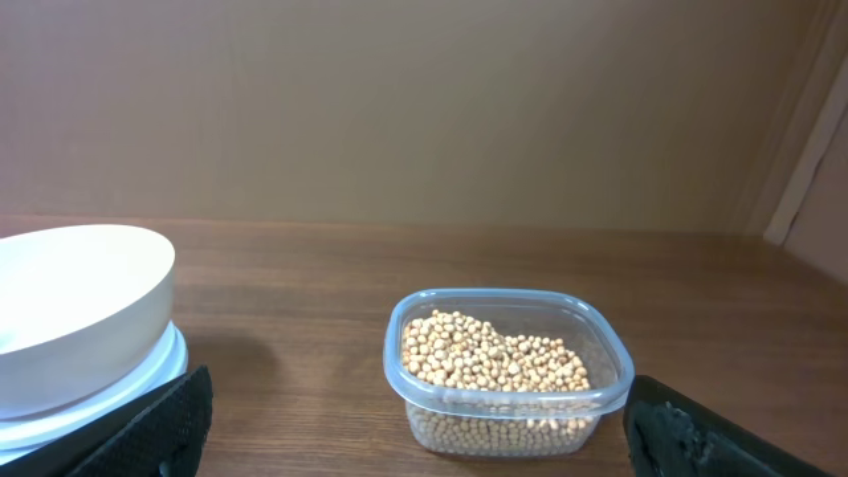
Distance from the claw tips to the bowl at [86, 273] is estimated at 38.1 cm.
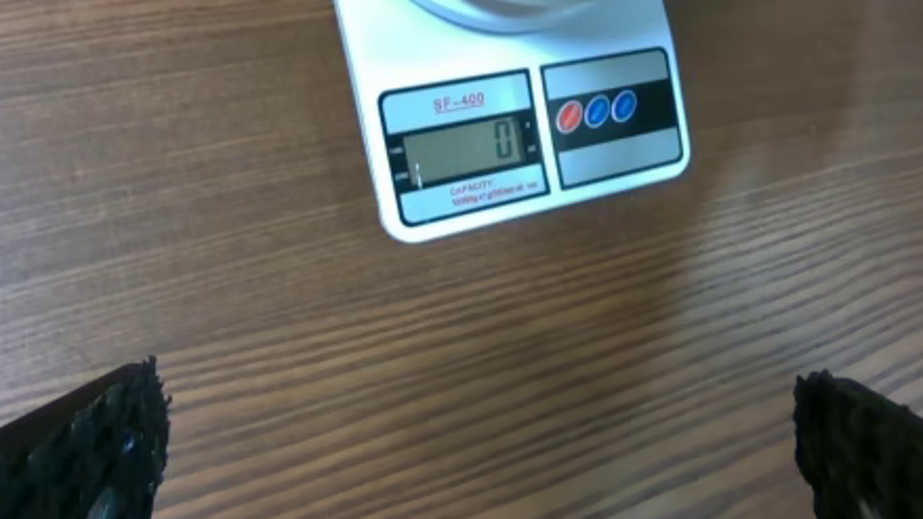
Distance from the claw tips to the scale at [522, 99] is estimated at 20.8 cm.
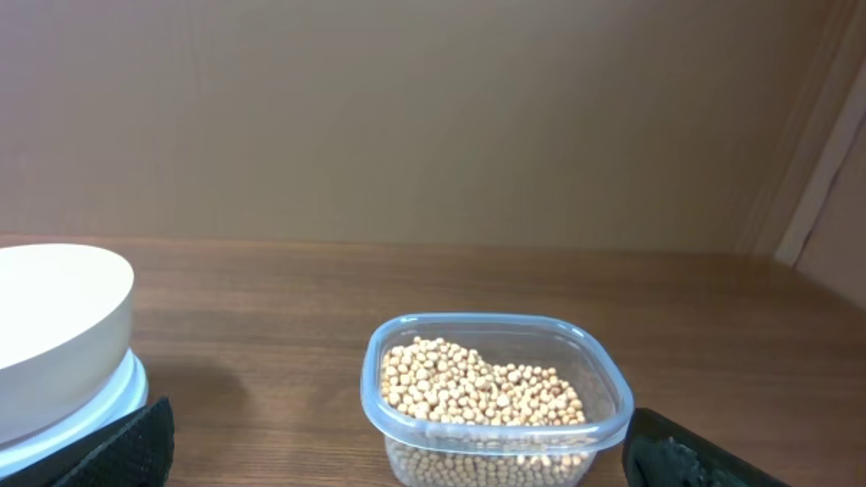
Distance from the claw tips to the bowl at [38, 297] is estimated at 38.1 cm.
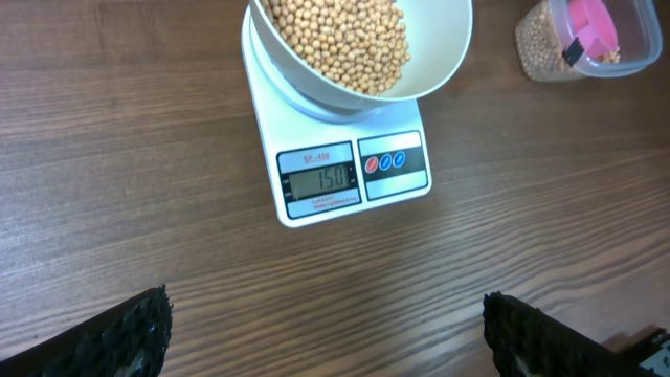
Distance from the claw tips to the white bowl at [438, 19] is estimated at 26.3 cm.
